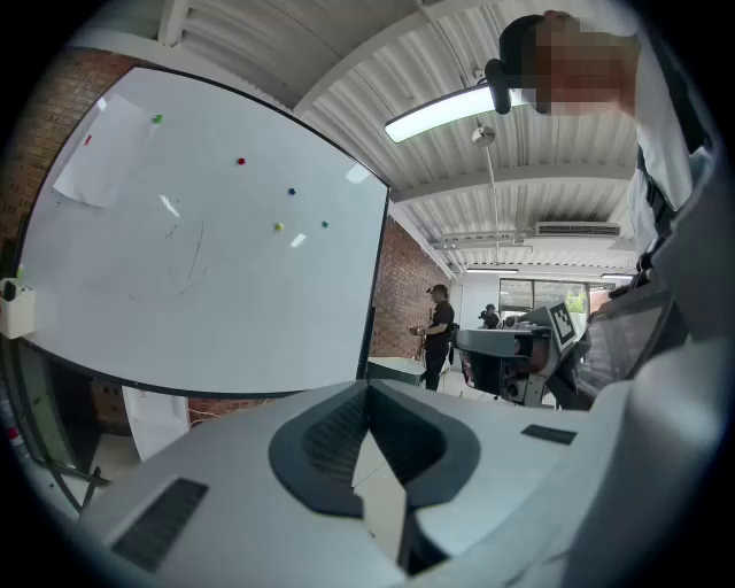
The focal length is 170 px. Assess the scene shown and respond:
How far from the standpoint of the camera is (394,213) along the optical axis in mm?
2435

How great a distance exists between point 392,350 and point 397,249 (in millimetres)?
1556

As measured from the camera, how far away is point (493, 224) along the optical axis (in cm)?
270.0

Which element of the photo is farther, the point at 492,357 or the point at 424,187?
the point at 424,187

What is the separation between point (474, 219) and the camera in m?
2.72

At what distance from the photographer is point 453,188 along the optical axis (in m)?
1.91

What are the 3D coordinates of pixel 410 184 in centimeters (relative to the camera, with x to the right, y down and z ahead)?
(61.8, -157.0, 224.3)

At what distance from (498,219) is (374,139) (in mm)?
2496

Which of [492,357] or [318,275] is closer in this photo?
[492,357]

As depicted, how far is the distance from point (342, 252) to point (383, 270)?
1718 mm

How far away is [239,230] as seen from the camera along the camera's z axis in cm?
37.5

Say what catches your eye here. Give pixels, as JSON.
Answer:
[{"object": "paper sheet", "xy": [98, 173]}]

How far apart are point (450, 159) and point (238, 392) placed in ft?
8.65

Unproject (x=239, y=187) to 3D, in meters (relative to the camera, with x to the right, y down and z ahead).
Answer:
(-0.347, -0.281, 0.360)

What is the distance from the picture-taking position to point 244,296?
1.287 ft

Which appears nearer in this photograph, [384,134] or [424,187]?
[384,134]

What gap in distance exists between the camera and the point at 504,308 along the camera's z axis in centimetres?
380.6

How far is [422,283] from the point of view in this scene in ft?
10.64
